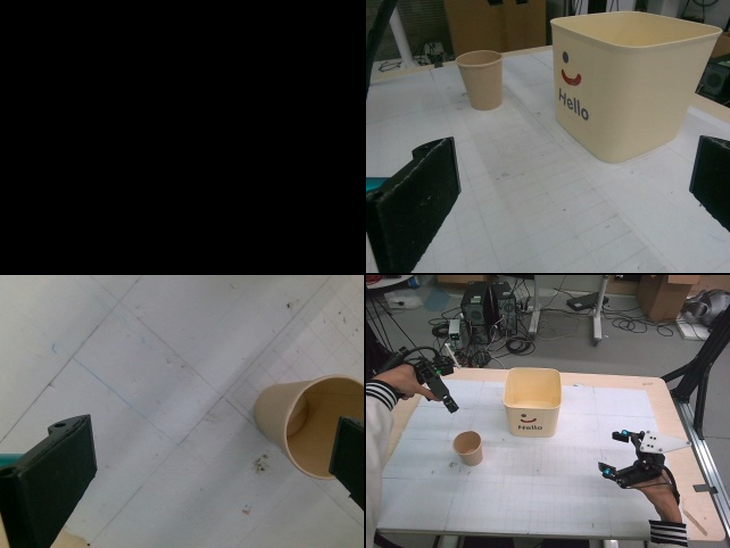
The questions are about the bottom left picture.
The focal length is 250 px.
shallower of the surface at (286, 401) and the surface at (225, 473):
surface at (286, 401)
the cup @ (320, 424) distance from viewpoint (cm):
22.3
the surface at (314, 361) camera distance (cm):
23.6
